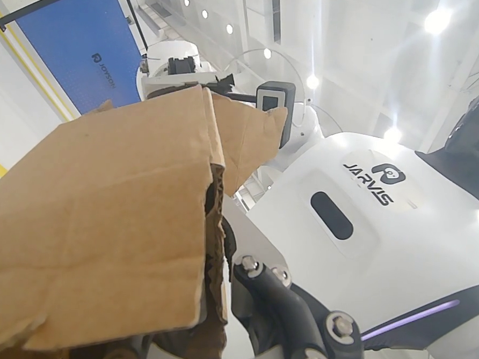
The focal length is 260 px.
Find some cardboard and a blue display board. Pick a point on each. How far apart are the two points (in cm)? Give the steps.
Cardboard: pixel (99, 239), depth: about 7.0 cm
Blue display board: pixel (82, 36), depth: about 231.7 cm
Gap across the image: about 195.6 cm
Depth gap = 231.7 - 7.0 = 224.7 cm
Straight-line distance = sqrt(gap across the image^2 + depth gap^2) = sqrt(195.6^2 + 224.7^2) = 297.9 cm
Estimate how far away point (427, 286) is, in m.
0.240
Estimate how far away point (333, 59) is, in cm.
445.8
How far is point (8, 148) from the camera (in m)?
1.613
